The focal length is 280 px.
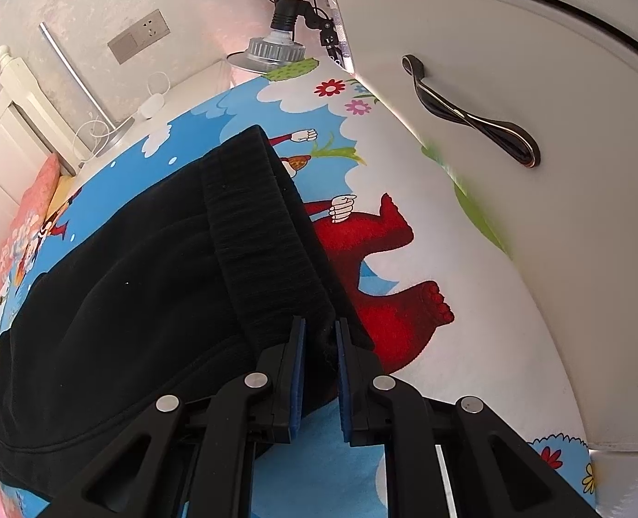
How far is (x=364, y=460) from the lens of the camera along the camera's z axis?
0.11 meters

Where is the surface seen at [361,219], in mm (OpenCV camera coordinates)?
(27, -25, 180)

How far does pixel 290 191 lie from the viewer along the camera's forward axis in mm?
170

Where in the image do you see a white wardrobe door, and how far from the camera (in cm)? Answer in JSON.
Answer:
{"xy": [549, 251], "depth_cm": 10.4}

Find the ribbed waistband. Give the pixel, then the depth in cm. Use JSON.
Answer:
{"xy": [263, 238], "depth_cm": 14.8}

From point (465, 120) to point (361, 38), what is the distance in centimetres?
18.8

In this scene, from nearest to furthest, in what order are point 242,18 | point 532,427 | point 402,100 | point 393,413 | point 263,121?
1. point 393,413
2. point 532,427
3. point 402,100
4. point 263,121
5. point 242,18

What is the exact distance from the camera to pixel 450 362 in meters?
0.12

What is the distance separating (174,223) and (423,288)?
160 mm

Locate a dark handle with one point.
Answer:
(470, 113)

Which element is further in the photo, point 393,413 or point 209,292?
point 209,292

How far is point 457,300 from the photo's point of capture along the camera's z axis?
13.9 centimetres

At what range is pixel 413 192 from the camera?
18.1 centimetres

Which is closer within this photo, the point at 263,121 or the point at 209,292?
the point at 209,292

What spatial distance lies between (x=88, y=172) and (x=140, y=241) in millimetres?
630

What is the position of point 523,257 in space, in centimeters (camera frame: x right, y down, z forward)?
(11.4, 0.0, 12.8)

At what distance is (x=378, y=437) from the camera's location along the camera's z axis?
63mm

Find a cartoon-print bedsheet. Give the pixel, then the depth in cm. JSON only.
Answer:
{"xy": [318, 482], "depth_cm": 11.0}

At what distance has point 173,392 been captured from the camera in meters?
0.12

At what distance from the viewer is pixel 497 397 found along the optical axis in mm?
108

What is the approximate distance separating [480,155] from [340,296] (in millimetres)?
113
